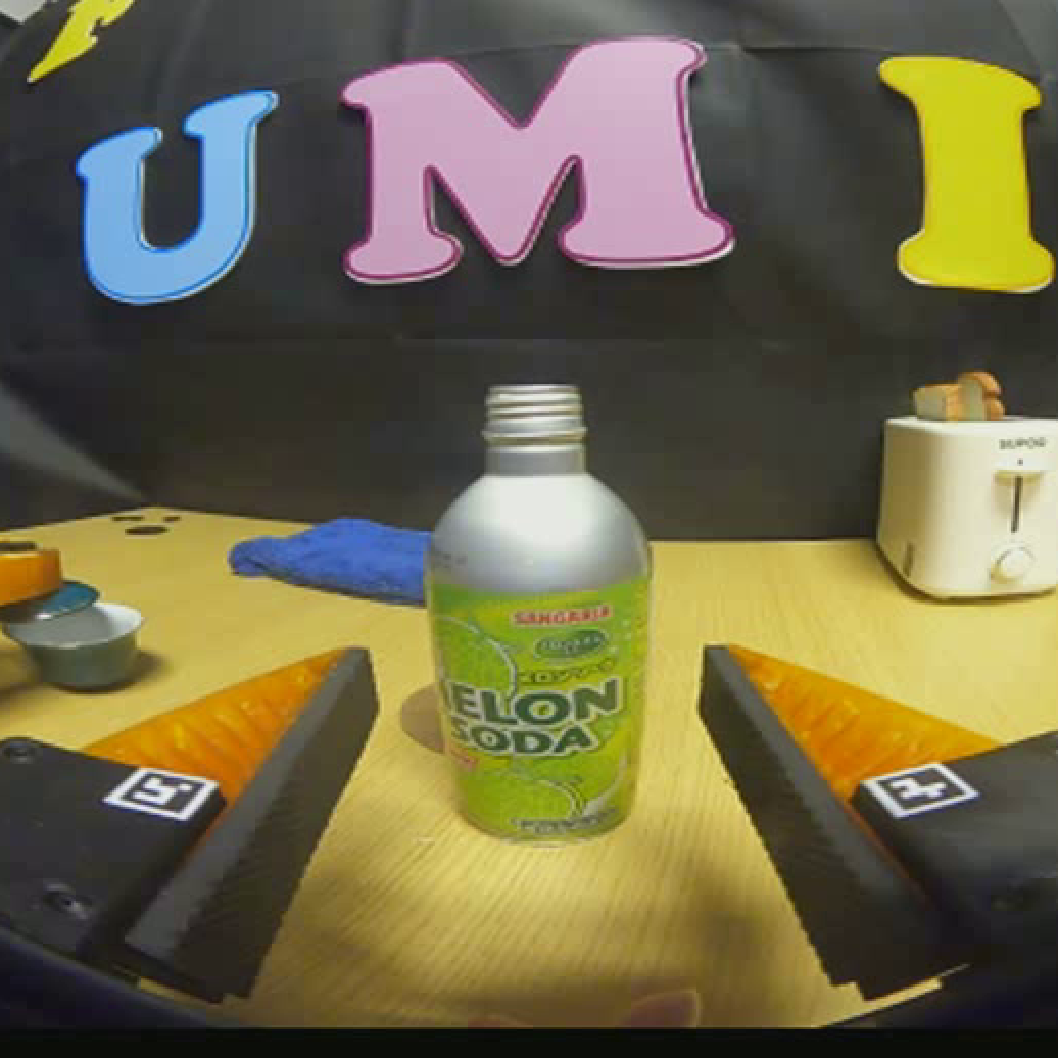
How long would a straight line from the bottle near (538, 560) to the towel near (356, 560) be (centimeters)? 36.7 centimeters
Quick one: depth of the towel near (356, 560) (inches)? 19.3 inches
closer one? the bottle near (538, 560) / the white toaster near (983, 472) The bottle
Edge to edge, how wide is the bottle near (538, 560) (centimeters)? 6.4 centimeters
